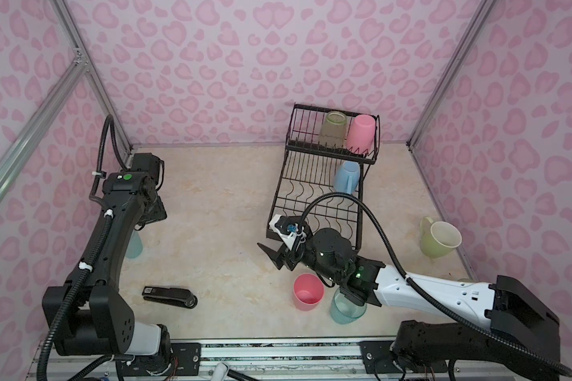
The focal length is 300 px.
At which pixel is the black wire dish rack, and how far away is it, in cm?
(377, 122), 87.0 cm
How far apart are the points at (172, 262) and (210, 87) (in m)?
0.602
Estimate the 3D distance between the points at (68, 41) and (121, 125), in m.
0.354
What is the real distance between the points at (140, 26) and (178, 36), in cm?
11.3
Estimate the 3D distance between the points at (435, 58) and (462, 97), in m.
0.154
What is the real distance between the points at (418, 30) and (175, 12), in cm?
73.6
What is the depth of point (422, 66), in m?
1.012
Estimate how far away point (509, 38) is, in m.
0.804
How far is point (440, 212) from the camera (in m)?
1.070
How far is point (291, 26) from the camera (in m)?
0.911
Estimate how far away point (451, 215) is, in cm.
105.0
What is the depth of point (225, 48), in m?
0.958
